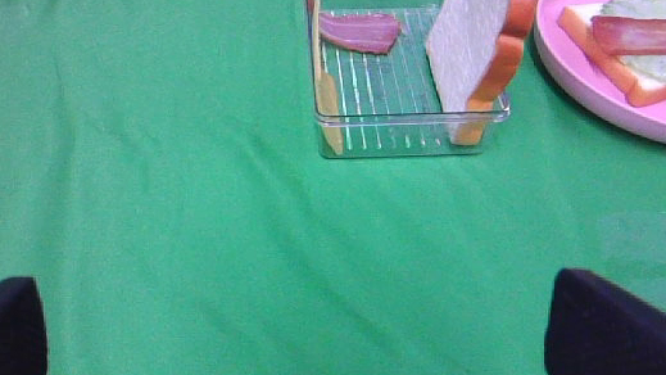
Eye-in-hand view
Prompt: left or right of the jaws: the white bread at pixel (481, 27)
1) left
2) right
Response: 2

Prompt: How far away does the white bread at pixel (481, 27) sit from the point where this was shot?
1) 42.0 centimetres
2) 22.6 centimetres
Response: 1

